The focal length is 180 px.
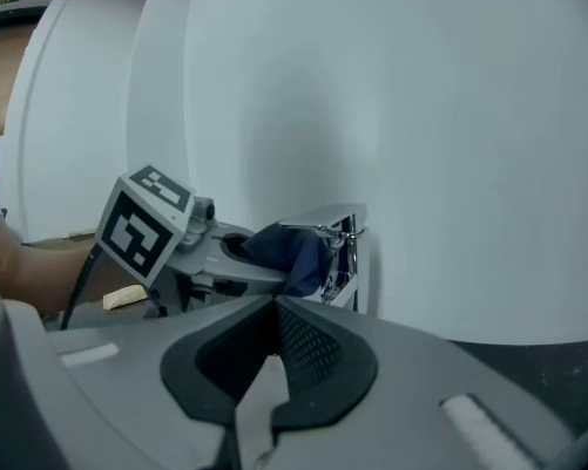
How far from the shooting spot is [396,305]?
228mm

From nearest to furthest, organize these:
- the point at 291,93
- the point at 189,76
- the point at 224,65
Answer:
1. the point at 291,93
2. the point at 224,65
3. the point at 189,76

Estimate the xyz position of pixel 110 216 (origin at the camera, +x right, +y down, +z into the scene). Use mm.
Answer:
(-131, -9, 89)

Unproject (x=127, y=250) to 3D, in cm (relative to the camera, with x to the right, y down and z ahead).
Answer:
(-12.4, 1.6, 10.1)

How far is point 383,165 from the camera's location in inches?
7.67

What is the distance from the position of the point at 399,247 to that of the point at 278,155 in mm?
231

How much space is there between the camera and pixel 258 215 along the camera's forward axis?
0.348 m

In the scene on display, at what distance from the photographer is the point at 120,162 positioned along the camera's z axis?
0.508 meters

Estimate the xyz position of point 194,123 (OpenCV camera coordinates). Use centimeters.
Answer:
(-30.4, -34.0, 42.6)

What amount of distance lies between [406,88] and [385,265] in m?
0.219

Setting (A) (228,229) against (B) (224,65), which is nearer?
(A) (228,229)

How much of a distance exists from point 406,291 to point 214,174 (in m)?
0.469

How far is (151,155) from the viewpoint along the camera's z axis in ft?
1.329

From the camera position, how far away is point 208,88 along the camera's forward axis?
0.349 meters

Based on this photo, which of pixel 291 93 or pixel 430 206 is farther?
pixel 291 93

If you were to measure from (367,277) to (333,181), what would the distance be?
13.3cm

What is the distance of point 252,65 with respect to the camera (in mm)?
254

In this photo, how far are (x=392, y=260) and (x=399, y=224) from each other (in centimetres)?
4.8

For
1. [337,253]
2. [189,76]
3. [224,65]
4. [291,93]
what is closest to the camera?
[337,253]

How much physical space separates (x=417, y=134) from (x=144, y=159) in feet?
2.102

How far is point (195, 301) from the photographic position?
0.533 ft

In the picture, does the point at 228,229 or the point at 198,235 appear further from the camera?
the point at 228,229

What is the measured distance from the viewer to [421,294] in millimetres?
203
